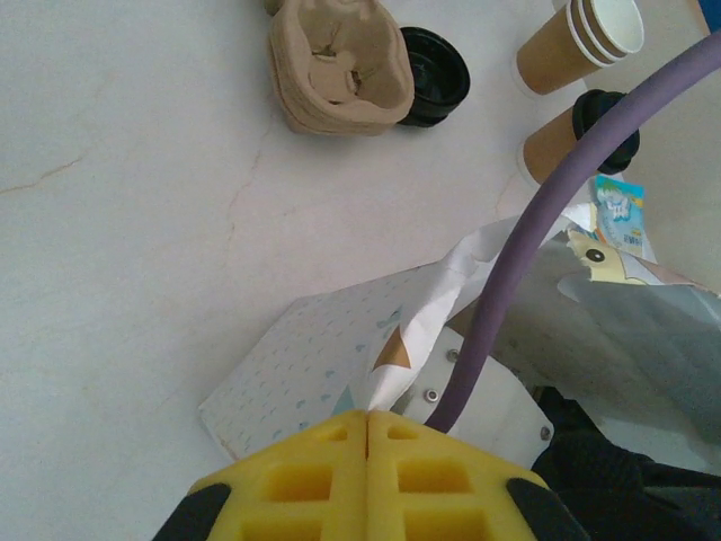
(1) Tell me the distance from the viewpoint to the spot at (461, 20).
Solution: 51.2 cm
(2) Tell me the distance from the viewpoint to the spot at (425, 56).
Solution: 43.4 cm
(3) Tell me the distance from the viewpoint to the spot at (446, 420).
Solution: 12.0 cm
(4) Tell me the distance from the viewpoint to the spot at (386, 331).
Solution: 11.0 cm
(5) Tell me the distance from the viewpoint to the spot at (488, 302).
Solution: 10.6 cm
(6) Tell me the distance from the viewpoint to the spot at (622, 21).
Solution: 45.7 cm
